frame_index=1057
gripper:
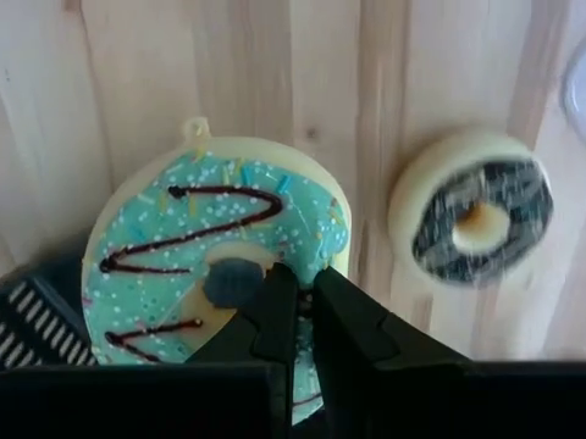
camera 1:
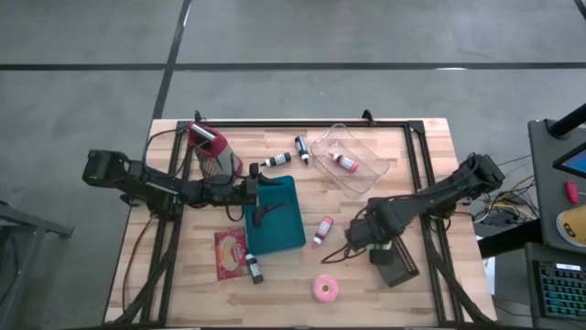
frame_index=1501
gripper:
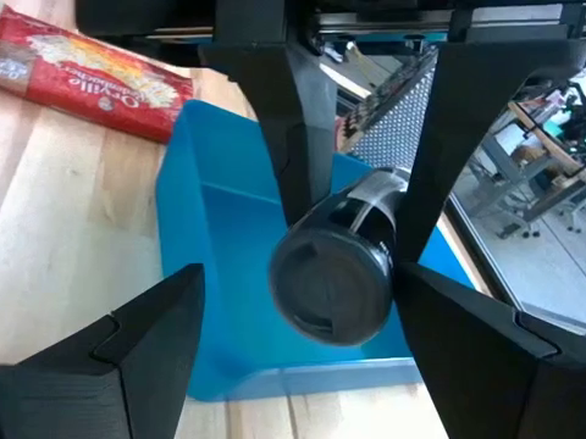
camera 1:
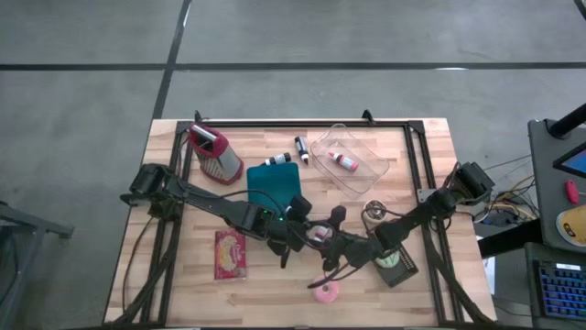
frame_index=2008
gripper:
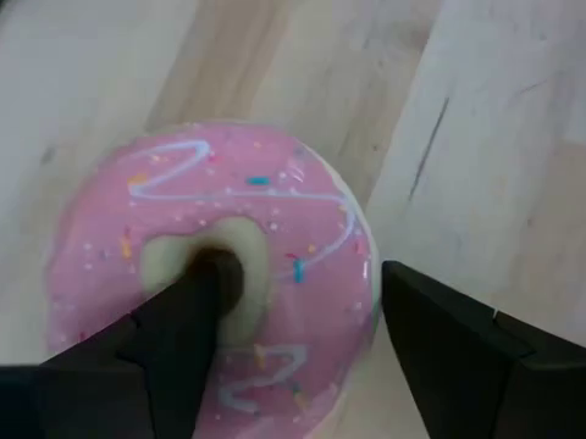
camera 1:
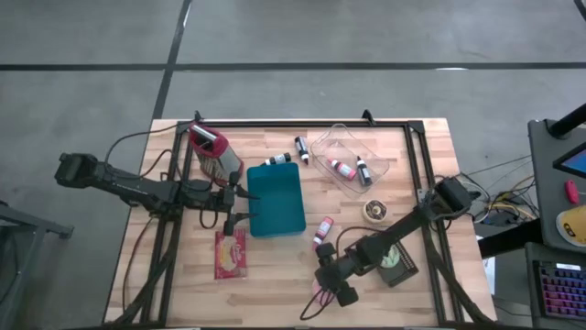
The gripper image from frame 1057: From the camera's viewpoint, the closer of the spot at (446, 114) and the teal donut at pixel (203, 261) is the teal donut at pixel (203, 261).
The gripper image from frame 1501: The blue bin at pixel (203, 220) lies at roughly 19.4 cm from the camera.
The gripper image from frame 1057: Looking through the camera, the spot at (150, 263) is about 9.5 cm away.
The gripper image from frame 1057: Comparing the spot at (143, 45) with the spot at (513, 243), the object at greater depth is the spot at (513, 243).
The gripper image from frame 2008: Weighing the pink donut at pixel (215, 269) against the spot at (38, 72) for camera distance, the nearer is the pink donut at pixel (215, 269).
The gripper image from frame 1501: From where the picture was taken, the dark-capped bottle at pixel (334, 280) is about 10.3 cm away.
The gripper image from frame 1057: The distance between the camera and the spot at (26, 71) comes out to 16.7 cm.
